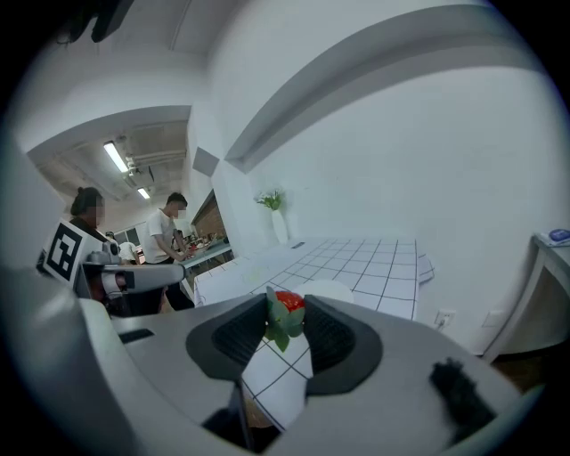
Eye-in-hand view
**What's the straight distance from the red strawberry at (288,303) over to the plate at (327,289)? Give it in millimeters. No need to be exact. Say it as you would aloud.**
Two hundred thirty-three millimetres

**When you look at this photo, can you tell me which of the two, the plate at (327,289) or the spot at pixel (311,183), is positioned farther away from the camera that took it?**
The spot at pixel (311,183)

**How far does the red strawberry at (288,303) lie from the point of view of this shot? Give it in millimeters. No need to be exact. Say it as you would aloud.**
One hundred two millimetres

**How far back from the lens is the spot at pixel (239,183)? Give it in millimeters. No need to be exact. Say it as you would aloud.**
One thousand seven millimetres

